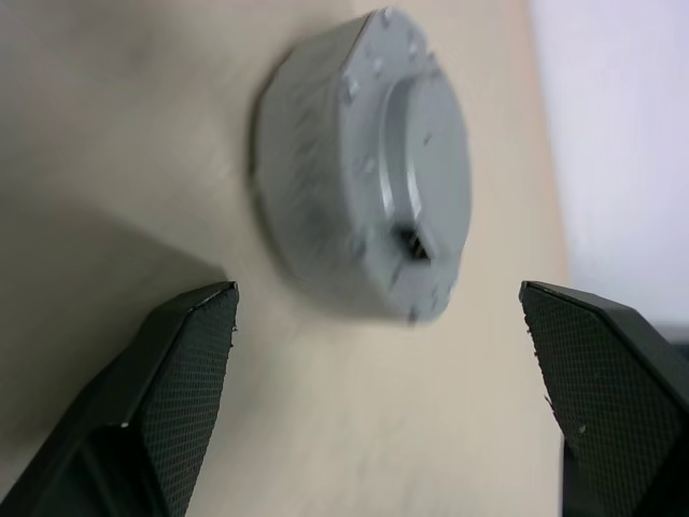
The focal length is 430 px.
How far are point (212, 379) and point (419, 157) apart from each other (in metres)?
0.066

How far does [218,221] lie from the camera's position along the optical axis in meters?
0.099

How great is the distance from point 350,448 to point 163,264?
0.300 ft

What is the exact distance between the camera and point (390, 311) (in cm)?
11.2

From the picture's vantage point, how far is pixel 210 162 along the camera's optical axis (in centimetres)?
9.6

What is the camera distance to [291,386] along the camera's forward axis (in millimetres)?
118

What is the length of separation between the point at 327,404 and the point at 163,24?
10.9cm

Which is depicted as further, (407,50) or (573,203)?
(573,203)

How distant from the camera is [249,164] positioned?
0.106 meters

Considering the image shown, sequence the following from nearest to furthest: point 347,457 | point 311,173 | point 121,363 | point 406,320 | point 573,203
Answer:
point 121,363
point 311,173
point 406,320
point 347,457
point 573,203

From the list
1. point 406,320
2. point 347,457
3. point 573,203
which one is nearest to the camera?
point 406,320

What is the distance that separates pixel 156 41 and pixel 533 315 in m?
0.101

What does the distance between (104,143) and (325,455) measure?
0.105 m

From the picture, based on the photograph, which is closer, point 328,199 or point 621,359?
point 621,359

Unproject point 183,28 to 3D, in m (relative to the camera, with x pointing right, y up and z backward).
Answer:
(-0.034, 0.050, -0.090)

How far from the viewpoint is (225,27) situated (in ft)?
0.328

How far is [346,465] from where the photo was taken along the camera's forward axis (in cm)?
13.9

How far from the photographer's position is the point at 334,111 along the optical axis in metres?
0.089

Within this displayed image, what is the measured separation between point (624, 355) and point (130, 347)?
0.078 meters

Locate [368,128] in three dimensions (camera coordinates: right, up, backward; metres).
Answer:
(0.005, 0.029, -0.094)

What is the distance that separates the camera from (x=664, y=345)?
0.218 ft

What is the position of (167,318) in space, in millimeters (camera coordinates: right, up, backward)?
(-30, -10, -73)
